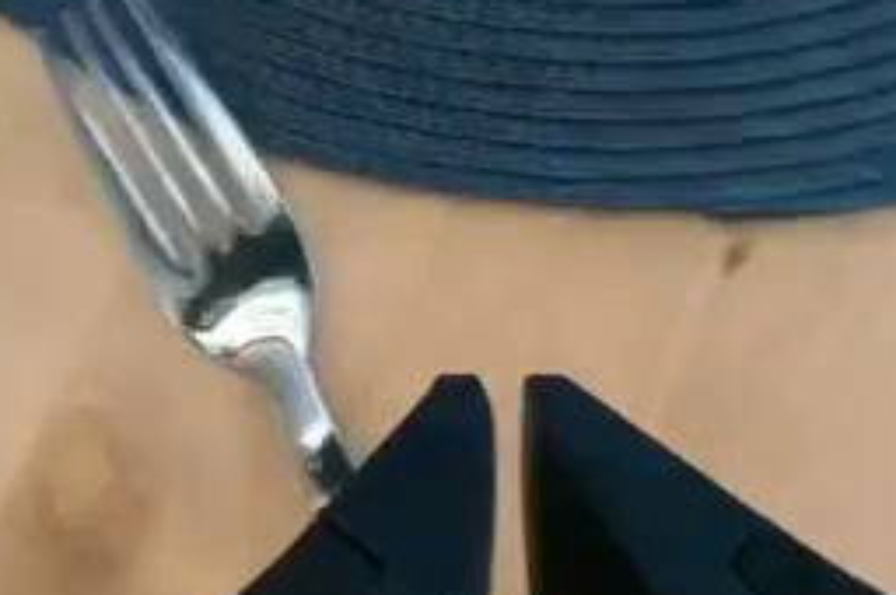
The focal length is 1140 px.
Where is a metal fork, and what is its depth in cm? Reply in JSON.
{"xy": [194, 232], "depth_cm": 20.1}
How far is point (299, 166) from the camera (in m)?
0.20
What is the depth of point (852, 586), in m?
0.06
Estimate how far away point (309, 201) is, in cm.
20.2
